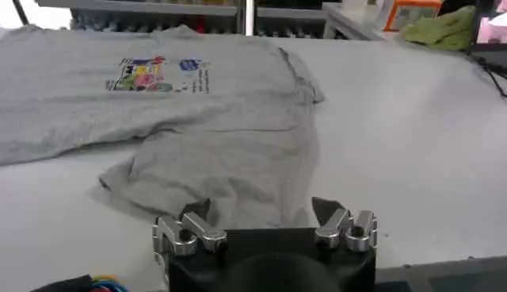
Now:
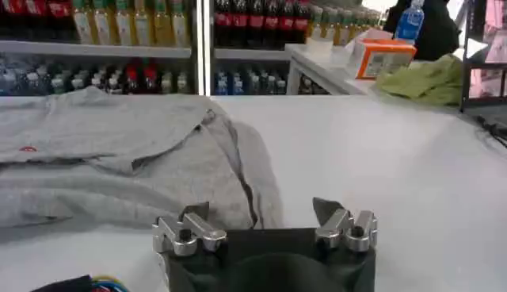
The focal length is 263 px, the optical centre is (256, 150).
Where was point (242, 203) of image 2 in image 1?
[292, 88]
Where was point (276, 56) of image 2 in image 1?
[313, 15]
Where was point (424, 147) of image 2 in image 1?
[424, 73]
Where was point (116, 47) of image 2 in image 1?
[174, 4]
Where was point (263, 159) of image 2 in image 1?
[304, 72]
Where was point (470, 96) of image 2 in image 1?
[479, 41]
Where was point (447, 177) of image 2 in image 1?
[433, 89]
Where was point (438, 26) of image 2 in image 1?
out of view
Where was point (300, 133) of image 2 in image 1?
[331, 61]
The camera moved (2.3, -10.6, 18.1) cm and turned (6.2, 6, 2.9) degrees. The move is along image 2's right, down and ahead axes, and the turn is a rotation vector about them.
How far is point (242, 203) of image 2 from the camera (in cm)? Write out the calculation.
In image 1: (292, 88)
Lens distortion: small
Without the rotation = (292, 88) rotated by (-6.2, -6, -2.9) degrees = (261, 117)
Disparity in y = 117 − 203 = -86 px
Pixels from centre = 117 − 150 = -33 px
Depth = (focal length × move down − pixels from centre × move ahead) / disparity = (263 × (-10.6) − (-33) × 18.1) / (-86) = (-2787.8 − (-597.3)) / (-86) = -2190.5 / (-86) = 25.5 cm
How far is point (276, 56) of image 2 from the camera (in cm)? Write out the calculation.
In image 1: (313, 15)
Lens distortion: small
Without the rotation = (313, 15) rotated by (-6.2, -6, -2.9) degrees = (277, 49)
Disparity in y = 49 − 56 = -7 px, too small to triangulate
Depth ≈ 123.0 cm
